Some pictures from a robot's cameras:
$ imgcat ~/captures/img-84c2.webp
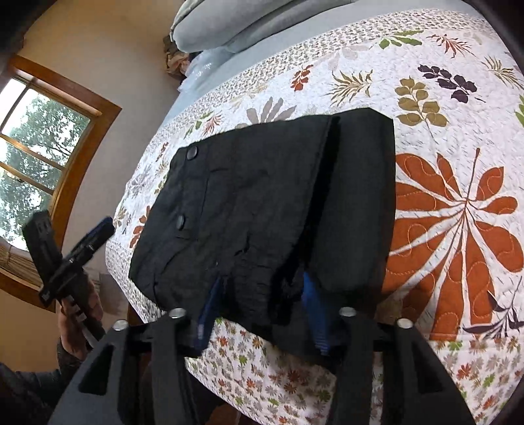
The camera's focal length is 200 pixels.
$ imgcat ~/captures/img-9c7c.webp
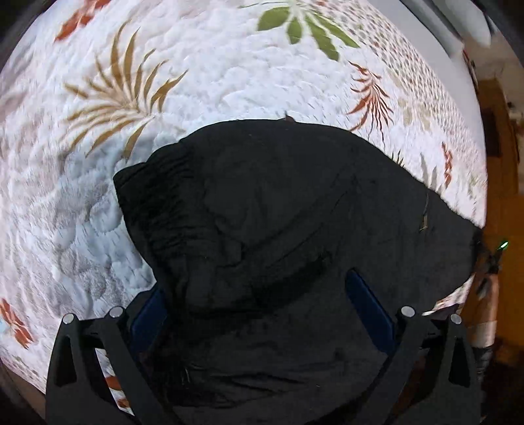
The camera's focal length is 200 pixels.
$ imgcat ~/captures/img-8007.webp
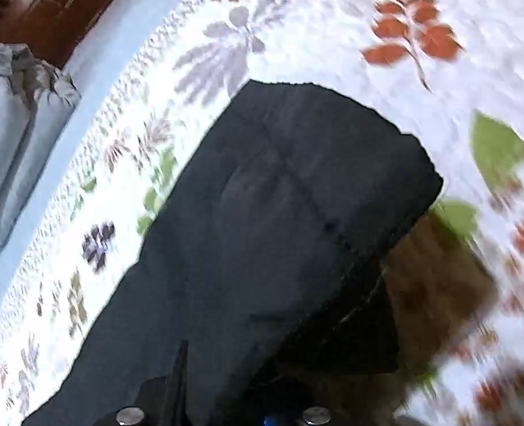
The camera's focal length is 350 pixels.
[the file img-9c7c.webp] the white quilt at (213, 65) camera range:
0.096 meters
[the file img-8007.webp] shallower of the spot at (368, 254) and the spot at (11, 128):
the spot at (368, 254)
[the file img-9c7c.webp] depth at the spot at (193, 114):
0.097 meters
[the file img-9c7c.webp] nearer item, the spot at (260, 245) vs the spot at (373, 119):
the spot at (260, 245)
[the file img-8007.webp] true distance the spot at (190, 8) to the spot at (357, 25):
0.374 meters
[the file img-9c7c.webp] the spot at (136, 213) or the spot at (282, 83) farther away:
the spot at (282, 83)
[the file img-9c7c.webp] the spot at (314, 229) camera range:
0.135 meters
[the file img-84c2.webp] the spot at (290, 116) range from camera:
0.293 meters
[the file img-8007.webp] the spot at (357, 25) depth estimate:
0.215 meters
